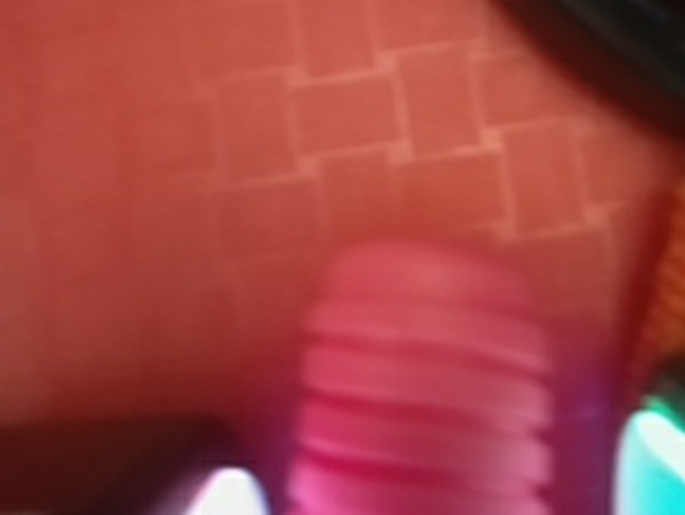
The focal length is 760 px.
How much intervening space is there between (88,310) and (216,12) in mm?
35

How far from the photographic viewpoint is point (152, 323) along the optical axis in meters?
0.083

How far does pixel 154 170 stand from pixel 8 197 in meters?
0.017

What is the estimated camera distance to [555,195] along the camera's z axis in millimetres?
78

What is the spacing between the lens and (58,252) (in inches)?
3.33

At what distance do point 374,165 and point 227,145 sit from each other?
1.6 centimetres

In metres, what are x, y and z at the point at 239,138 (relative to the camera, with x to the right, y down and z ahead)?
(-0.011, -0.013, 0.082)

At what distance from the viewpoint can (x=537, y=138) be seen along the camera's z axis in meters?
0.078

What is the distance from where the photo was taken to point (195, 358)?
0.083 meters

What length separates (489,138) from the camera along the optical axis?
0.257ft

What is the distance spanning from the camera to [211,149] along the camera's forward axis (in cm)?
8.2

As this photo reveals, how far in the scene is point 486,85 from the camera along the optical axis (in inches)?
3.09

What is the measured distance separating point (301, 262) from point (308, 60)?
0.071 feet

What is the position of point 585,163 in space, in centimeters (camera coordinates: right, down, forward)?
(2.5, -1.0, 7.7)
